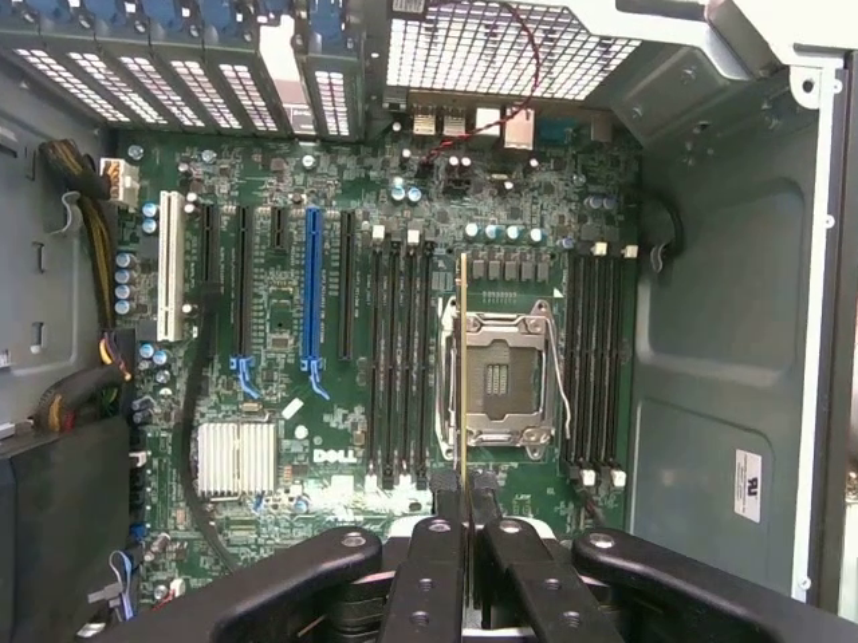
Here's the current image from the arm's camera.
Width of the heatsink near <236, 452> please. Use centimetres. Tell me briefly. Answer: The estimated width of the heatsink near <236, 452> is 4.5 cm.
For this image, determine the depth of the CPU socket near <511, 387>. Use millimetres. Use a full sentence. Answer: The estimated depth of the CPU socket near <511, 387> from the camera is 335 mm.
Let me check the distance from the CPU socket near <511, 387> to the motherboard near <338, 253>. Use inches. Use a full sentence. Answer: The direct distance between the CPU socket near <511, 387> and the motherboard near <338, 253> works out to 5.4 in.
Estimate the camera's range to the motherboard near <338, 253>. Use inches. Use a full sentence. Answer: The distance between the lens and the motherboard near <338, 253> is 12.7 in.
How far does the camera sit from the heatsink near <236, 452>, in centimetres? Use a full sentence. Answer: From the lens, the heatsink near <236, 452> is about 31.5 cm away.
